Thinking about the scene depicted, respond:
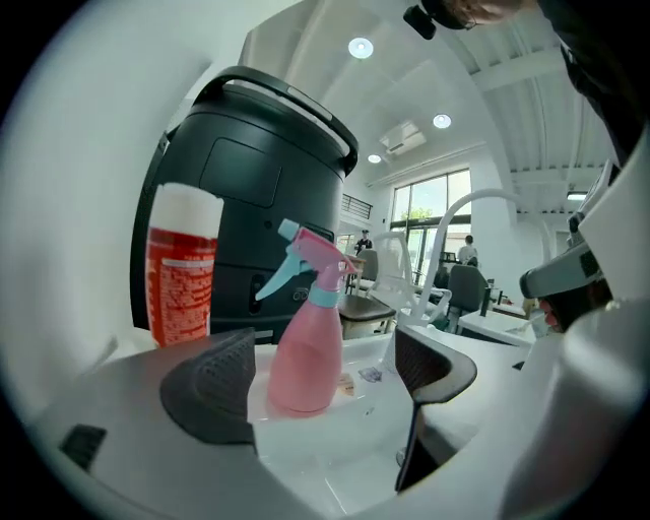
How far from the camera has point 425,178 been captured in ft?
16.115

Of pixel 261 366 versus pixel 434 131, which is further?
pixel 434 131

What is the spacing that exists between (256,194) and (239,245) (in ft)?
0.370

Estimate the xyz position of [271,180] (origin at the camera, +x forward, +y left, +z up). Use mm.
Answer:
(309, 120, 174)

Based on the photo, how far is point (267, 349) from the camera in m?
0.214

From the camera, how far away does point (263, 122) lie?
0.271 metres

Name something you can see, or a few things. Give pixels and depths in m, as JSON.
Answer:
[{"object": "white cap", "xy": [187, 210], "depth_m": 0.087}, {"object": "pink spray bottle", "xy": [307, 340], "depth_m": 0.133}]

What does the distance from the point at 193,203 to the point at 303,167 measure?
0.328 metres

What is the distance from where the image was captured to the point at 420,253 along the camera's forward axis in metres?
4.905

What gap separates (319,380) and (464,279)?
173.3 centimetres

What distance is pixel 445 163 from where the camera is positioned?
3.858 metres

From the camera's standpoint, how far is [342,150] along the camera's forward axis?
1.354 feet

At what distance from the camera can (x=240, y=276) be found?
29.6 cm

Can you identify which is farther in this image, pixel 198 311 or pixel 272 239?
pixel 272 239

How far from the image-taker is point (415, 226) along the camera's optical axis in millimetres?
5217

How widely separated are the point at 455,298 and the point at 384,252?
969mm

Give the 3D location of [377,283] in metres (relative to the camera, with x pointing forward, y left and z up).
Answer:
(1.218, -0.425, -0.211)

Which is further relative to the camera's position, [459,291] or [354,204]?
[354,204]
